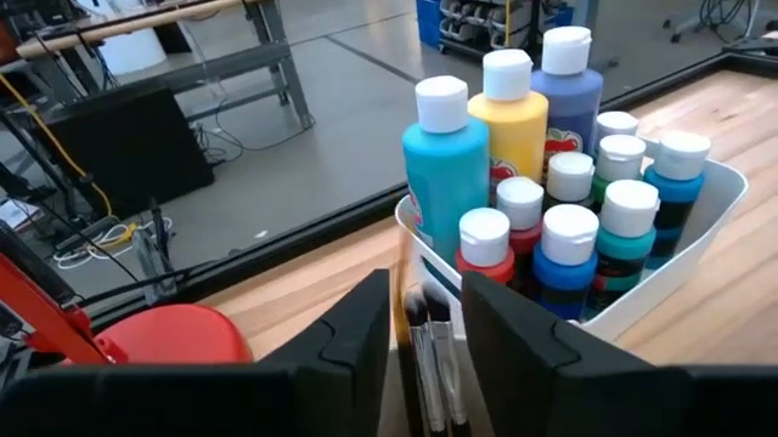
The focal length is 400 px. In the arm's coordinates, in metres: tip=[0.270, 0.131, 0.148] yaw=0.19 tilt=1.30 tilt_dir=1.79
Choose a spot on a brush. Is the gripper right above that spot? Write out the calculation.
Brush: at (446, 370)
Where the gripper would land: (433, 377)
Offset right in the image ≈ 0.005 m
Offset up in the image ≈ 0.003 m
Image right, in the arm's axes = (cos(yaw), sin(yaw)) = (cos(0.19), sin(0.19)) = (0.982, 0.189)
Image up, in the arm's axes = (-sin(yaw), cos(yaw)) = (-0.189, 0.982)
Move = offset right × image right + offset up × image up = 0.005 × (0.982, 0.189) + 0.003 × (-0.189, 0.982) = (0.004, 0.004) m
Target = tip + move = (0.270, 0.131) + (0.004, 0.004) = (0.274, 0.135) m
Distance to move = √(0.004² + 0.004²) = 0.006 m
Lined up (within 0.02 m)? 0.006 < 0.02, so yes
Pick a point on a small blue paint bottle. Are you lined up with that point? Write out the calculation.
Small blue paint bottle: at (444, 140)
Where the gripper would land: (433, 377)
Offset right in the image ≈ 0.017 m
Offset up in the image ≈ 0.118 m
Image right, in the arm's axes = (cos(yaw), sin(yaw)) = (cos(0.19), sin(0.19)) = (0.982, 0.189)
Image up, in the arm's axes = (-sin(yaw), cos(yaw)) = (-0.189, 0.982)
Move = offset right × image right + offset up × image up = 0.017 × (0.982, 0.189) + 0.118 × (-0.189, 0.982) = (-0.006, 0.119) m
Target = tip + move = (0.270, 0.131) + (-0.006, 0.119) = (0.264, 0.250) m
Distance to move = √((-0.006)² + 0.119²) = 0.119 m
Lined up (within 0.02 m)? 0.119 ≥ 0.02, so no
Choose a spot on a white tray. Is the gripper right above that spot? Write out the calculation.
White tray: at (725, 187)
Where the gripper would land: (433, 377)
Offset right in the image ≈ 0.198 m
Offset up in the image ≈ 0.139 m
Image right, in the arm's axes = (cos(yaw), sin(yaw)) = (cos(0.19), sin(0.19)) = (0.982, 0.189)
Image up, in the arm's axes = (-sin(yaw), cos(yaw)) = (-0.189, 0.982)
Move = offset right × image right + offset up × image up = 0.198 × (0.982, 0.189) + 0.139 × (-0.189, 0.982) = (0.168, 0.174) m
Target = tip + move = (0.270, 0.131) + (0.168, 0.174) = (0.438, 0.305) m
Distance to move = √(0.168² + 0.174²) = 0.242 m
Lined up (within 0.02 m)? 0.242 ≥ 0.02, so no
